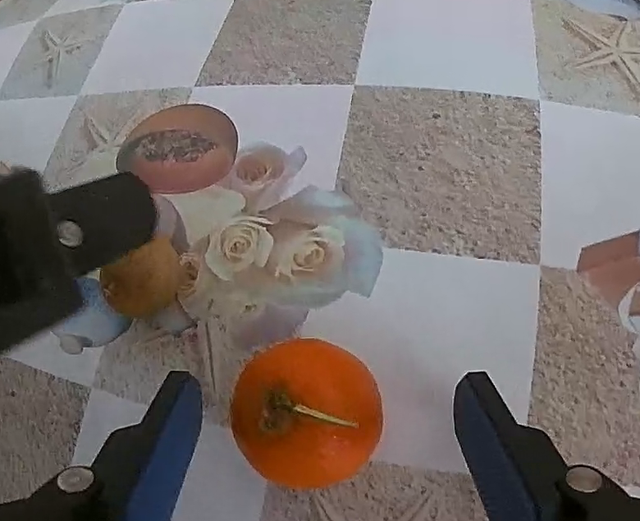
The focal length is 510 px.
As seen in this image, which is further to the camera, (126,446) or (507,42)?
(507,42)

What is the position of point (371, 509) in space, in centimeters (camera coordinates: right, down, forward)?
(1.3, 6.5, 12.0)

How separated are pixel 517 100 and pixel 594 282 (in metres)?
0.069

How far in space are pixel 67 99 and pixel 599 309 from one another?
0.233 m

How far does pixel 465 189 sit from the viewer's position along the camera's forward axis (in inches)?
5.92

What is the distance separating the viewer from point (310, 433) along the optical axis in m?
0.104

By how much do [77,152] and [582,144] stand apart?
19.6 cm

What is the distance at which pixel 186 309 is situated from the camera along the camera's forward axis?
154 millimetres

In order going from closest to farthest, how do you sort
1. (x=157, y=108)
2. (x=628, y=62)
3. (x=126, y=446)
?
1. (x=126, y=446)
2. (x=628, y=62)
3. (x=157, y=108)

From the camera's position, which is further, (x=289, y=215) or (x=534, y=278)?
(x=289, y=215)

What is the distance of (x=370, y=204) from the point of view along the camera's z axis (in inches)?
6.10

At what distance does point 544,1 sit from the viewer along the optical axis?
175 millimetres

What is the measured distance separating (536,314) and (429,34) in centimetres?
11.3

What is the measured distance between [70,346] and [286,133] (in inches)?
4.18

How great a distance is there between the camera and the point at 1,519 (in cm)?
6.5

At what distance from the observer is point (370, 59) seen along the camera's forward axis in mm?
177

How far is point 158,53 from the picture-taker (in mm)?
206

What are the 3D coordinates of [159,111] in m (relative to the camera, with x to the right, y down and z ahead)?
(-0.065, -0.060, 0.191)

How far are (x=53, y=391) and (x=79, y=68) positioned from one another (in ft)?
0.512

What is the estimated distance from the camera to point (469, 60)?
0.553 ft

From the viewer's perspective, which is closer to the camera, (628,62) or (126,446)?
(126,446)

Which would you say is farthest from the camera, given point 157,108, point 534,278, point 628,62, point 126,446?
point 157,108

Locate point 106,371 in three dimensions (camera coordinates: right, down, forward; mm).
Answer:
(-70, 36, 151)
